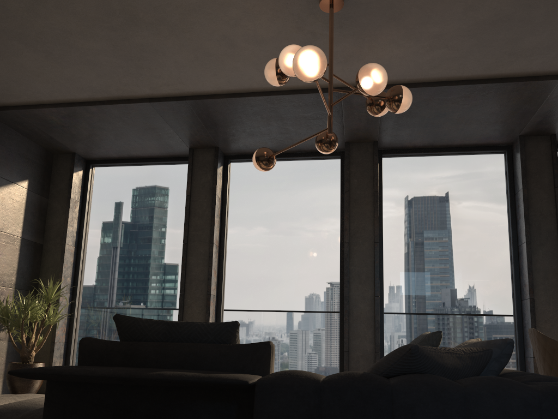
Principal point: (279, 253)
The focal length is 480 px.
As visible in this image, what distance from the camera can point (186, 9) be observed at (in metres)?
3.51

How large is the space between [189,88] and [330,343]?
314 cm

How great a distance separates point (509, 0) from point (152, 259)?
460cm

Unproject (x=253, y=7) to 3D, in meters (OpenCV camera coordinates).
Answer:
(-0.19, -1.78, 3.47)

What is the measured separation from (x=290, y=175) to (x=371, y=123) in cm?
128

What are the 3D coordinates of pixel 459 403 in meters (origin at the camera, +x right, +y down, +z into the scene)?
(0.52, 0.44, 1.40)

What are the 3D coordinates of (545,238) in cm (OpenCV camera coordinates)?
(284, -16, 512)

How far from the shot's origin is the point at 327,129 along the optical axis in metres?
3.23

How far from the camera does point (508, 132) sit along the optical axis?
5273 mm

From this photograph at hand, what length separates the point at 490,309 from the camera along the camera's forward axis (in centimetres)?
533

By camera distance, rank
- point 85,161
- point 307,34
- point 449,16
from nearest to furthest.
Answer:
point 449,16
point 307,34
point 85,161

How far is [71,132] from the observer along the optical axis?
18.3 feet

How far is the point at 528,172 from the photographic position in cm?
527

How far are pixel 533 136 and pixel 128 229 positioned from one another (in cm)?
494

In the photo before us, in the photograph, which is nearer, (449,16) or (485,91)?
(449,16)

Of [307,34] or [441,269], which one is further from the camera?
[441,269]

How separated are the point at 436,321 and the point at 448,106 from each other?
2.31 metres

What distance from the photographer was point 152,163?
20.8 ft

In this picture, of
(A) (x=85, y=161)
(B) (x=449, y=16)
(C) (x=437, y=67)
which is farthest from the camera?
(A) (x=85, y=161)

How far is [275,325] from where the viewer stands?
5686 mm

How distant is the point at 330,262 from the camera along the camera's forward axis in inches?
225

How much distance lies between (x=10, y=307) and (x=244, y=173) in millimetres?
3160

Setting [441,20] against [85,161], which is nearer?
[441,20]
